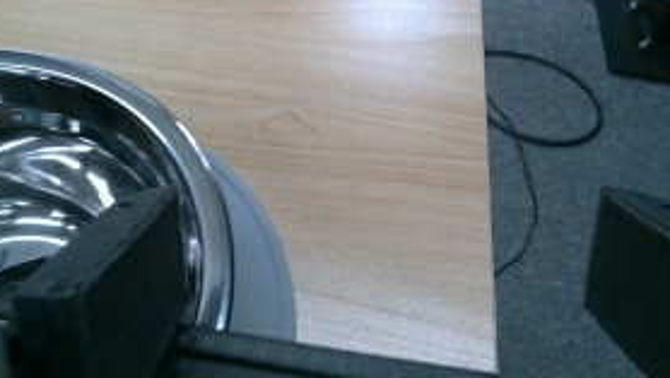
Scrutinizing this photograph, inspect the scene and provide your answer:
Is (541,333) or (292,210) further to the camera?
(541,333)

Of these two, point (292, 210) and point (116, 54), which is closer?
point (292, 210)

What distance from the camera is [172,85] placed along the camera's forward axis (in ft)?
0.68

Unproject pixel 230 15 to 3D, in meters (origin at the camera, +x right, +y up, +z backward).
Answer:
(-0.046, 0.077, -0.231)

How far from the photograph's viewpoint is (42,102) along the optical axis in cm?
14.5

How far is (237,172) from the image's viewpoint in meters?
0.19

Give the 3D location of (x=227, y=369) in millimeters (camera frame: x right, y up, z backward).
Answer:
(-17, -28, -82)

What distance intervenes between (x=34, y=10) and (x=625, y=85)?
1.19 meters

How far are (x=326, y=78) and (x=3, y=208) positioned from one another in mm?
123

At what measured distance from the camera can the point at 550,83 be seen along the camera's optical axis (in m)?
1.12

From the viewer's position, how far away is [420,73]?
221 mm

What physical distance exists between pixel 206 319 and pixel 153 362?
0.044ft

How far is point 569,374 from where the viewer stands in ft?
2.58

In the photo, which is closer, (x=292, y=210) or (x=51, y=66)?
(x=51, y=66)

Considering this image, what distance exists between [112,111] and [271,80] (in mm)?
83

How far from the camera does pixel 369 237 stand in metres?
0.18

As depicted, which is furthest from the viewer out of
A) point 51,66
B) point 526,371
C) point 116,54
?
point 526,371

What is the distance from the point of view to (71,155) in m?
0.15

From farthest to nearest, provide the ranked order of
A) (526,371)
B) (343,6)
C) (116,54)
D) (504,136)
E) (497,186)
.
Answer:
(504,136) > (497,186) > (526,371) > (343,6) > (116,54)

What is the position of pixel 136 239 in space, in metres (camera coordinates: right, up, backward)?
(-0.028, -0.007, -0.075)

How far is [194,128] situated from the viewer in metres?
0.20

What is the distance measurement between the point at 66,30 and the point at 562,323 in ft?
2.70

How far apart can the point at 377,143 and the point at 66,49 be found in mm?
132
